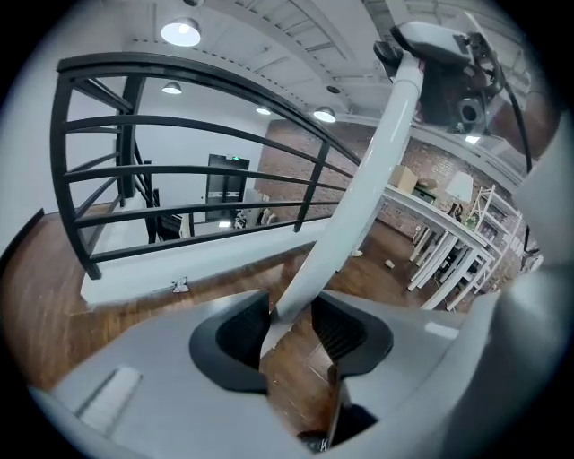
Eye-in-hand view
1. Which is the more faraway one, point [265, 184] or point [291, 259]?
point [265, 184]
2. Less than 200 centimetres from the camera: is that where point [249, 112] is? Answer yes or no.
No.
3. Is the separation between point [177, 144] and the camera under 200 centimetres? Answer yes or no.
No.
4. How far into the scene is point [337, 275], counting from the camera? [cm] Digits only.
102.3
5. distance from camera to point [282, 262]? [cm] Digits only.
100.2
